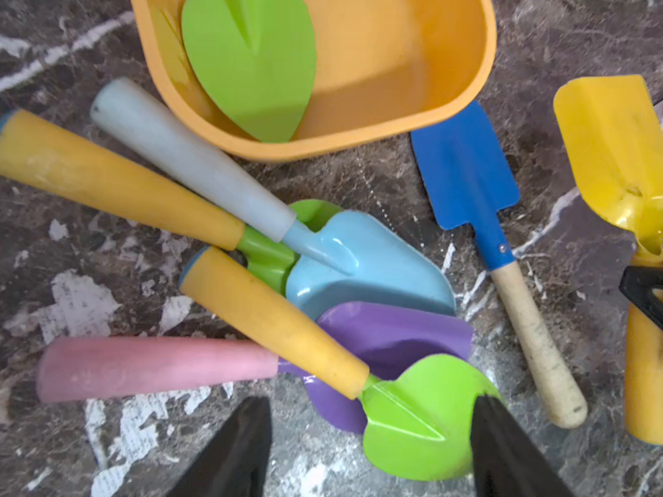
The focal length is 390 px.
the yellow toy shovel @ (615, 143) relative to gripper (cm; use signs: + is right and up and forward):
(+13.6, +1.3, +14.5)
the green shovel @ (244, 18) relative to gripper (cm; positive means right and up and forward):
(-7.2, +7.0, +18.3)
